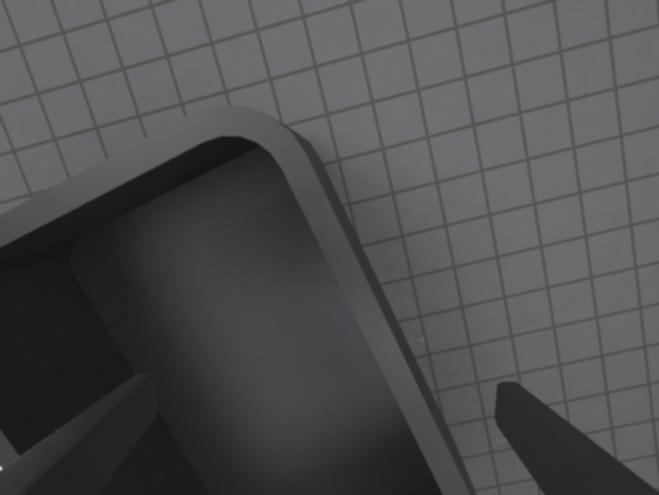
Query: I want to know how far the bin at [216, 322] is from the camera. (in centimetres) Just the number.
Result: 18.4
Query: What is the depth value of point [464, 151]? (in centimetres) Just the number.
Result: 17.0
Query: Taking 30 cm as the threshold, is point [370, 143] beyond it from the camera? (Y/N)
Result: N.
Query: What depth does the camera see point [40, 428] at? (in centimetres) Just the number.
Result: 13.7
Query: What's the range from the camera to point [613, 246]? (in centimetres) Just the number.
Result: 17.6
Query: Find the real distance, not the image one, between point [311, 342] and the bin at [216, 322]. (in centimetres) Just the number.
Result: 4.3
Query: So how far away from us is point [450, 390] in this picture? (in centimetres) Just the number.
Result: 19.2
